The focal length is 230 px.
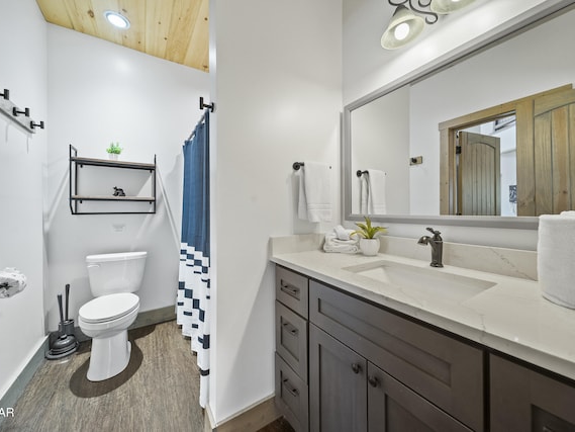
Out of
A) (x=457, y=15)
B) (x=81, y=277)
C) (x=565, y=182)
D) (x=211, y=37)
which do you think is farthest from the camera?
(x=81, y=277)

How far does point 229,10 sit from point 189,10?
0.90m

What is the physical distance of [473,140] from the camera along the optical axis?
100cm

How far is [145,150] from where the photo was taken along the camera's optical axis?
7.42 feet

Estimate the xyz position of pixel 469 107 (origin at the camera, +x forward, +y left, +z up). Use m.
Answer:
(1.01, -0.81, 0.48)

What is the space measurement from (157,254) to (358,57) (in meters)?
2.40

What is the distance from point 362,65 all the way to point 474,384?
1655 mm

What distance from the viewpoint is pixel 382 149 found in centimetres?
140

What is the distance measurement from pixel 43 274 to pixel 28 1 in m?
1.95

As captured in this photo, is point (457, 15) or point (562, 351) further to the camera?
point (457, 15)

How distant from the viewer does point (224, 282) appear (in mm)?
1179

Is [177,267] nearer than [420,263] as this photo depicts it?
No

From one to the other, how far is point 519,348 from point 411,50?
4.55 feet

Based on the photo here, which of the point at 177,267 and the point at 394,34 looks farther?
the point at 177,267

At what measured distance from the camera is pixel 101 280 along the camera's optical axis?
6.33 ft

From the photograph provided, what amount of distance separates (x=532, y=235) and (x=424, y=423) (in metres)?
0.78

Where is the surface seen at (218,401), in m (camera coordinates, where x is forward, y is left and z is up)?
(1.15, 0.34, -0.92)

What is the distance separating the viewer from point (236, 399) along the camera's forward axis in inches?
47.0

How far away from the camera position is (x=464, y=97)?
102 centimetres

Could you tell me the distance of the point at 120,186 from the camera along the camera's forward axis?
2179 mm

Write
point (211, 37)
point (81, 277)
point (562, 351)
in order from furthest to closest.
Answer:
1. point (81, 277)
2. point (211, 37)
3. point (562, 351)

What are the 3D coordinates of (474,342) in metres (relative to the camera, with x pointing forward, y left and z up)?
(0.50, -0.42, -0.28)

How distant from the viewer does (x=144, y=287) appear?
2245 mm
